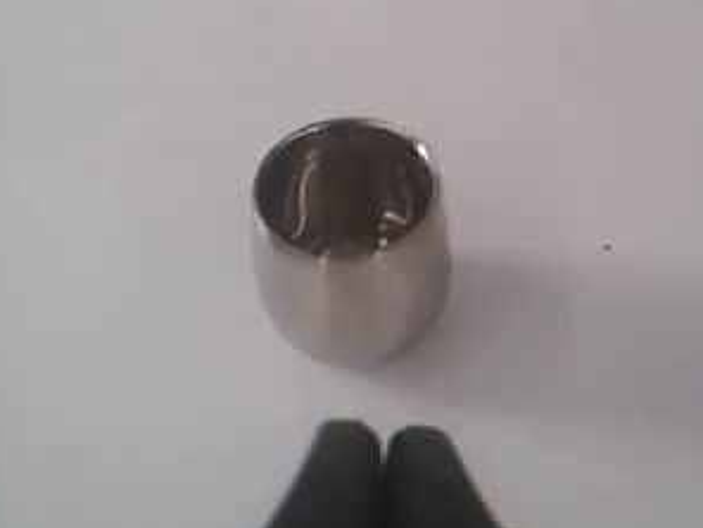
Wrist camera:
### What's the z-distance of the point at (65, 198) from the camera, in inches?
~21.1 in

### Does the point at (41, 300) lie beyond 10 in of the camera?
yes

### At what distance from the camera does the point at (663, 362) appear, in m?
~0.453 m

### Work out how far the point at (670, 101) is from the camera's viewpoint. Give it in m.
~0.539 m

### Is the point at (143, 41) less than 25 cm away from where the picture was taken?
no

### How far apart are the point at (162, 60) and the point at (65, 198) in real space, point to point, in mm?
~96 mm

